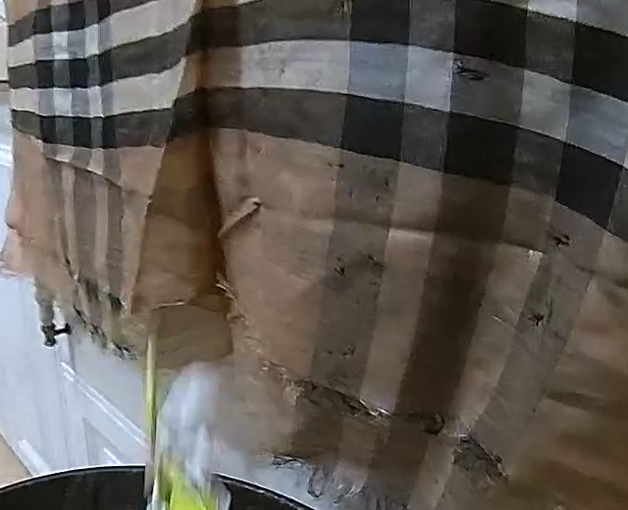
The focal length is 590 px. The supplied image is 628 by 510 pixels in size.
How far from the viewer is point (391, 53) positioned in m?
0.198

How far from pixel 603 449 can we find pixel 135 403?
444 mm

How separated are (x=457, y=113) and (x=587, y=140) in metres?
0.044

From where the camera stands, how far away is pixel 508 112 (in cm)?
18.6

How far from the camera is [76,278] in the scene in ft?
1.315

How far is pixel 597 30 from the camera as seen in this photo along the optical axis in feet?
0.534

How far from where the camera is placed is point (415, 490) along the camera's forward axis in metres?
0.247

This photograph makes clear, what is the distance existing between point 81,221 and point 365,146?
0.243m

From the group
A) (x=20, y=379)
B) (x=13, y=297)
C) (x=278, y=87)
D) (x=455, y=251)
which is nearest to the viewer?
(x=455, y=251)

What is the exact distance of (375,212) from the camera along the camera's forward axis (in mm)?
216

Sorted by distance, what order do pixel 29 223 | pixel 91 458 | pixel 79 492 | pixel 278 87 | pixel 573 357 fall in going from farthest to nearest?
pixel 91 458 > pixel 29 223 > pixel 79 492 > pixel 278 87 > pixel 573 357

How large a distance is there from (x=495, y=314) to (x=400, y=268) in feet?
0.127

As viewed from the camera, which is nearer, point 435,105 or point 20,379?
point 435,105

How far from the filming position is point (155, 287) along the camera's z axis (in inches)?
12.30

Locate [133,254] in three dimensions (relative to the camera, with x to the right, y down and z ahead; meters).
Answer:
(-0.101, -0.002, 0.323)

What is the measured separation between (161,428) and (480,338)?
0.449 ft

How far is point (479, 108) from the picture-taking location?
0.619 ft

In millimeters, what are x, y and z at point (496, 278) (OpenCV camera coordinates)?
(66, 6, 206)

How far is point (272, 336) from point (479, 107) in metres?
0.138

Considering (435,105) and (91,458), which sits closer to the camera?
(435,105)

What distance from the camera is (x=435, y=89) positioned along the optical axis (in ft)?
0.629

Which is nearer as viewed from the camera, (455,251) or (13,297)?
(455,251)

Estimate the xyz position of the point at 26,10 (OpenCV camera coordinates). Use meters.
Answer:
(-0.204, -0.199, 0.386)
